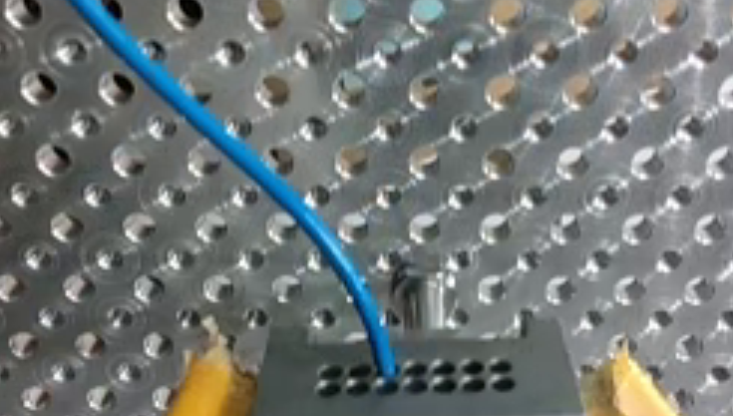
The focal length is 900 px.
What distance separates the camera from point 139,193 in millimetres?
252

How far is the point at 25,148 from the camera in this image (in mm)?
248

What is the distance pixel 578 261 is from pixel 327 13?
99 mm

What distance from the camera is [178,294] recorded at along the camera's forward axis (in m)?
0.266

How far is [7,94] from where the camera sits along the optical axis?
0.242 m

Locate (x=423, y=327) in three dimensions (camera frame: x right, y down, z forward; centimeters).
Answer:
(1.6, 3.3, 24.5)

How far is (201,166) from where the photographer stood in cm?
25.0

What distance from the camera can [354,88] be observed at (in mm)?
238

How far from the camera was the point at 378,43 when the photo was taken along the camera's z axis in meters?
0.233

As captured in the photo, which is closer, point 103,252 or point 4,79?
point 4,79

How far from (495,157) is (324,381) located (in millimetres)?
137

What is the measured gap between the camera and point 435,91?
236 millimetres

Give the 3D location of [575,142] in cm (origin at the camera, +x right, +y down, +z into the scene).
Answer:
(5.6, -1.8, 24.1)

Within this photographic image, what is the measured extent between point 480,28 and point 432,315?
0.078 metres

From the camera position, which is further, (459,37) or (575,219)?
(575,219)

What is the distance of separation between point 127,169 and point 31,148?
0.025m

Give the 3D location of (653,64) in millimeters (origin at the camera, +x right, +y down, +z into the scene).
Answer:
(74, -37, 231)

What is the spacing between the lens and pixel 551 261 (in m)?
0.257

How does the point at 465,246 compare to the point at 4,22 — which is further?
the point at 465,246

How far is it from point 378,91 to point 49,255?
0.352ft
